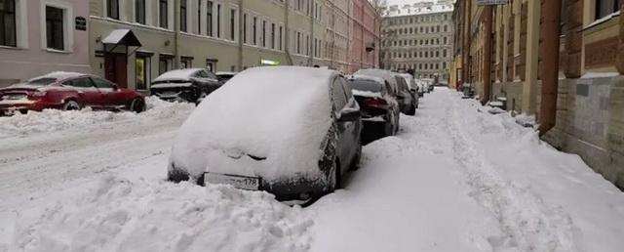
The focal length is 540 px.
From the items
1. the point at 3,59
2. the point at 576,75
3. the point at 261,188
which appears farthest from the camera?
the point at 3,59

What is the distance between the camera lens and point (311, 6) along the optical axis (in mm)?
50156

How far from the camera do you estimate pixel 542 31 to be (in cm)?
996

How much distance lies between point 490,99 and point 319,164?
18299 millimetres

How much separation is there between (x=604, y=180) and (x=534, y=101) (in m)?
6.50

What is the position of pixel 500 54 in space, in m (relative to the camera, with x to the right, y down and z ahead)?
(7.13, -2.71, 20.41)

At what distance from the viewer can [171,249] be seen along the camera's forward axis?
3.73 meters

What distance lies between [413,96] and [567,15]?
11.5 m

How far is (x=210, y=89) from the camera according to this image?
2105cm

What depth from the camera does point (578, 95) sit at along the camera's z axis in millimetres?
8102

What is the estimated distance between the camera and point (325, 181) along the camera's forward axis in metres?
5.34

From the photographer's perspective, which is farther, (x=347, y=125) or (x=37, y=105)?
(x=37, y=105)

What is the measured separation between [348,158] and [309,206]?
65.6 inches

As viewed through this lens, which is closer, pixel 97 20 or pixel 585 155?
pixel 585 155

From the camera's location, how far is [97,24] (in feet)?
69.4

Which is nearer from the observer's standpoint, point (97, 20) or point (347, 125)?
point (347, 125)

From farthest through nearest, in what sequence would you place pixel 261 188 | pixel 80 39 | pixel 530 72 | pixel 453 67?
pixel 453 67, pixel 80 39, pixel 530 72, pixel 261 188

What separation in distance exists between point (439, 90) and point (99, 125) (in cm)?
5301

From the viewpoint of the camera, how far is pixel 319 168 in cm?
522

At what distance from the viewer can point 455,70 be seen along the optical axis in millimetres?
59688

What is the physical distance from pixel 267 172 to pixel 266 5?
35087mm

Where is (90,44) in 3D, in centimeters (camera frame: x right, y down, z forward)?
(-857, -314, 2086)

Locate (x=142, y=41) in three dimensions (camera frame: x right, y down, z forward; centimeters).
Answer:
(-748, -373, 2388)
